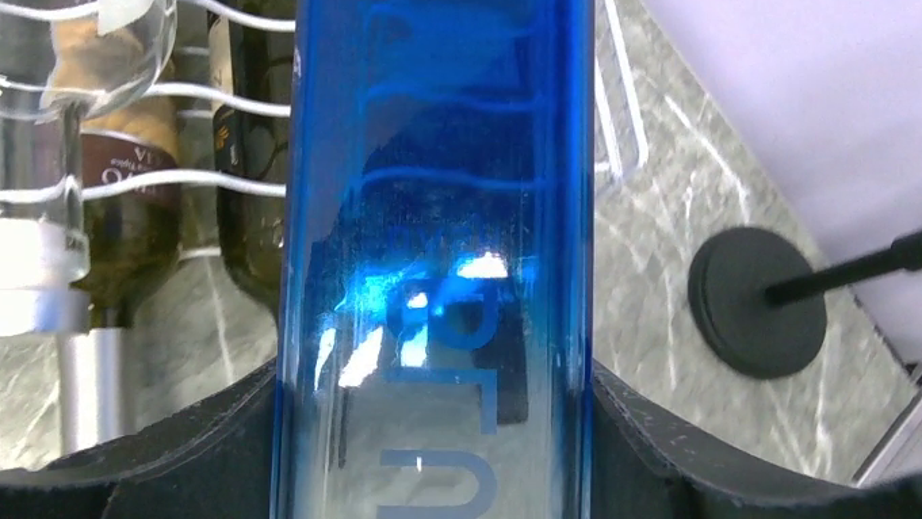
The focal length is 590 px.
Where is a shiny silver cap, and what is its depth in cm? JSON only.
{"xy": [48, 310], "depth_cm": 16.1}
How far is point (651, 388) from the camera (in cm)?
39.1
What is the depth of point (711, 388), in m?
0.41
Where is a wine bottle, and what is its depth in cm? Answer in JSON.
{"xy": [251, 140], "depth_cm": 27.1}
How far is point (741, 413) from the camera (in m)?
0.41
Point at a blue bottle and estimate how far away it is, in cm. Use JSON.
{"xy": [431, 516], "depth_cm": 10.0}
